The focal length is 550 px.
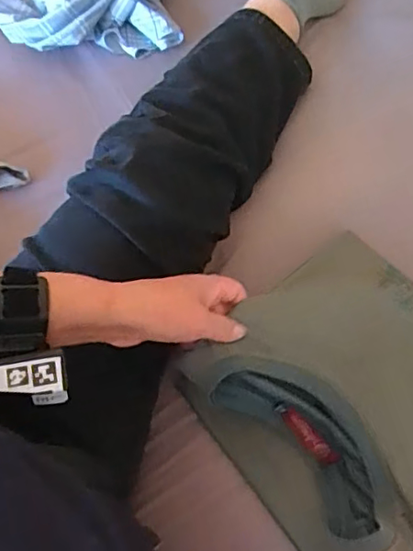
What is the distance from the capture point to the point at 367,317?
1.615 ft

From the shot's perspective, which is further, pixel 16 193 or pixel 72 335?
pixel 16 193

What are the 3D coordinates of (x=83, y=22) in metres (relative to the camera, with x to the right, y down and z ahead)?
(-0.150, -0.316, 0.699)

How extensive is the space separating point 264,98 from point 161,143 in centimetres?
14.4

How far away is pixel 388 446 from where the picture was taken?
17.70 inches

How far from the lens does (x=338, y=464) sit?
1.528 ft

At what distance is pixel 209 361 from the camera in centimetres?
48.4

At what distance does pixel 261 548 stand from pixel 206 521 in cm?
5.4

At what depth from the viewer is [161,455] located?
54.6cm

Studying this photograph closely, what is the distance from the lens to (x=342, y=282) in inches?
20.27

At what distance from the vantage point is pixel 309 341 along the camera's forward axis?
486 mm

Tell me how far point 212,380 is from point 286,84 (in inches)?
13.88

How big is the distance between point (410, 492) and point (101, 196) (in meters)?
0.370

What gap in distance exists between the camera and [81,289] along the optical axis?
41.4cm

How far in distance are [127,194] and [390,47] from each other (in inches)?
16.04

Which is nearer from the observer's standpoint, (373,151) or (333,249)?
(333,249)

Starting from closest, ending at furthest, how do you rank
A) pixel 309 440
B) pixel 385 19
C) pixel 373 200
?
pixel 309 440, pixel 373 200, pixel 385 19

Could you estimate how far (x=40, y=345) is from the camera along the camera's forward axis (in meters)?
0.402

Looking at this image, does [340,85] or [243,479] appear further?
[340,85]

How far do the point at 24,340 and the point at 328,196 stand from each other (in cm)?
37.7

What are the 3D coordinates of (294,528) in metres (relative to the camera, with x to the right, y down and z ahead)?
(0.079, 0.224, 0.482)

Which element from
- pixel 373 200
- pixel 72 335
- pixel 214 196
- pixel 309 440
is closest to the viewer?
pixel 72 335

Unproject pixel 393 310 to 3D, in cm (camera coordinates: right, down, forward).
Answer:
(17.6, 3.3, 49.7)
